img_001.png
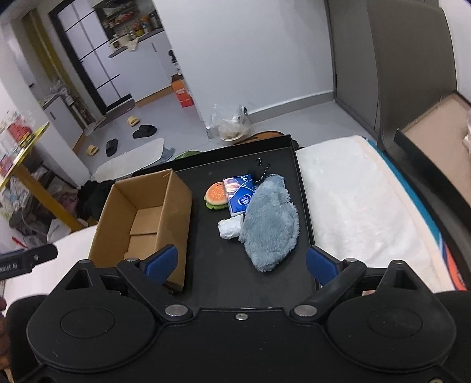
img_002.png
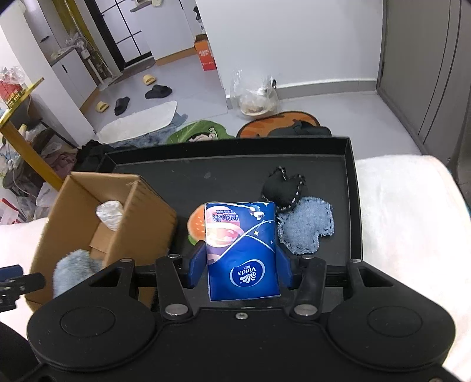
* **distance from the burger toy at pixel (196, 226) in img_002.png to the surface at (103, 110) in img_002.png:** 209.5 cm
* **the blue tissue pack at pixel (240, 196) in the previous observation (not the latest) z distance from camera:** 38.5 cm
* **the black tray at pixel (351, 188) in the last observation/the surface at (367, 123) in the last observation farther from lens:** the surface at (367, 123) in the last observation
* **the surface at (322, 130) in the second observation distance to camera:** 87.8 cm
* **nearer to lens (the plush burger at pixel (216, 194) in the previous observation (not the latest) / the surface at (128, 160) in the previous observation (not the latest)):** the plush burger at pixel (216, 194) in the previous observation (not the latest)
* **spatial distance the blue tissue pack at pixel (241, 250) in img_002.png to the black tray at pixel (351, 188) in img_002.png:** 16.2 cm
